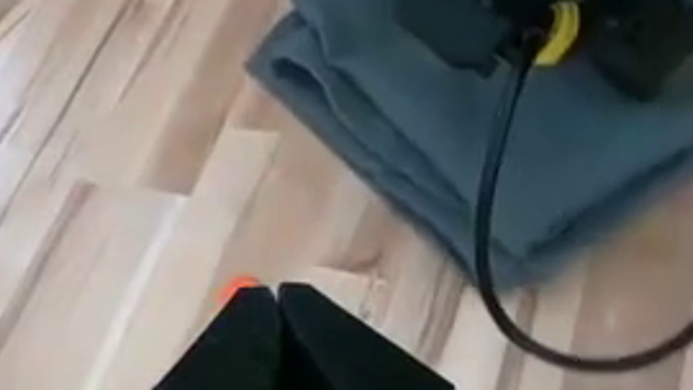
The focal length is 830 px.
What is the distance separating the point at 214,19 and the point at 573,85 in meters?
0.262

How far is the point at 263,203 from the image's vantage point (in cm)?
48.7

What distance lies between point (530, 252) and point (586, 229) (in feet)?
0.092

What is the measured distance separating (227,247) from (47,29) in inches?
11.00

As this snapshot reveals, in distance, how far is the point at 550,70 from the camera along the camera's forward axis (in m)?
0.441

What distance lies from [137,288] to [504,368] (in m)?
0.205

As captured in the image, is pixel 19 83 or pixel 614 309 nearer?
pixel 614 309

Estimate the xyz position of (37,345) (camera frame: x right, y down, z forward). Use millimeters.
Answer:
(-182, 89, 466)

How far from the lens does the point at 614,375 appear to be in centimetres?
39.4

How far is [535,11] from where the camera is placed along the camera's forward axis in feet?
1.151

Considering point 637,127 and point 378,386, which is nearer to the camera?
point 378,386

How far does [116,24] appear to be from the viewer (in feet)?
2.004

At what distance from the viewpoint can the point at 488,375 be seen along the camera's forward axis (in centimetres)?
40.5

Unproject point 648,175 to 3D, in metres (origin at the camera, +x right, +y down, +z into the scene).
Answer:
(0.140, -0.009, 0.433)

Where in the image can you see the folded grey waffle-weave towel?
[478, 152]

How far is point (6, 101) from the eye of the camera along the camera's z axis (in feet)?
1.943

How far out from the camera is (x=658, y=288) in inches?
16.27
